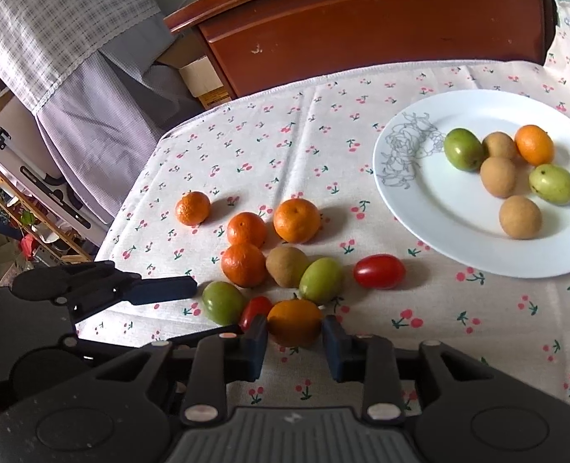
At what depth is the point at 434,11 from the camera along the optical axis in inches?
9.94

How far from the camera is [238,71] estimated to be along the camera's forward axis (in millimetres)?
377

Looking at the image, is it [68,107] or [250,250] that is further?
[68,107]

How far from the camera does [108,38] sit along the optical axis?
43.2 centimetres

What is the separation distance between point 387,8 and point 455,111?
14.8 centimetres

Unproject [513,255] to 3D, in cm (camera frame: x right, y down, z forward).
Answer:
(13.2, 1.2, 14.3)

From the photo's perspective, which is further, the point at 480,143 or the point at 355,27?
the point at 355,27

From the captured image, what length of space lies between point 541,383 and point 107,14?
744 mm

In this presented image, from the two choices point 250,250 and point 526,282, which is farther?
point 250,250

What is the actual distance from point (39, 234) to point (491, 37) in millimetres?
1281

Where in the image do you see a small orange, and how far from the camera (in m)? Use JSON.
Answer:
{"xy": [294, 321], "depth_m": 0.138}

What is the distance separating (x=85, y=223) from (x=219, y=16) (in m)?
0.72

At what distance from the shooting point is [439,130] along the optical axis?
23.6 cm

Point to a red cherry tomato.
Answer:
[255,309]

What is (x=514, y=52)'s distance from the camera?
0.25 meters

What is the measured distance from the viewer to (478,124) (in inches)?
8.83

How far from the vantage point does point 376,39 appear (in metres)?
0.30

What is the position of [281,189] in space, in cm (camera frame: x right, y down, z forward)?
(-0.4, -3.7, 26.9)

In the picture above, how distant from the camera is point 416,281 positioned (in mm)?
172
